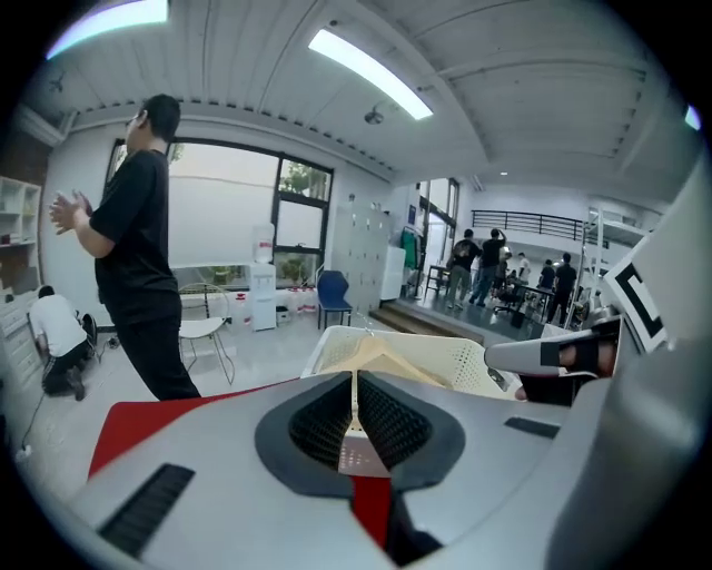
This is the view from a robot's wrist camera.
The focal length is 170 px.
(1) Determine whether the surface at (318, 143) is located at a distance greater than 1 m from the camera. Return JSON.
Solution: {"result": true}
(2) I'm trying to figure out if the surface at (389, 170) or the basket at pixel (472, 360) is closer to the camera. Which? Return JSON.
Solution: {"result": "basket at pixel (472, 360)"}
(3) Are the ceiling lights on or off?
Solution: The ceiling lights are on.
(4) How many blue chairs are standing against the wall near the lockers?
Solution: There is one blue chair.
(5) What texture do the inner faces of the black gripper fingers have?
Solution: A bumpy, grid-like texture
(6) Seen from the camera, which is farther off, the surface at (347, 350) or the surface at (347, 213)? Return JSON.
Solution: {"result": "surface at (347, 213)"}
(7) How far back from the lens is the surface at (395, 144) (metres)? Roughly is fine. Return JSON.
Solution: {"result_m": 2.2}
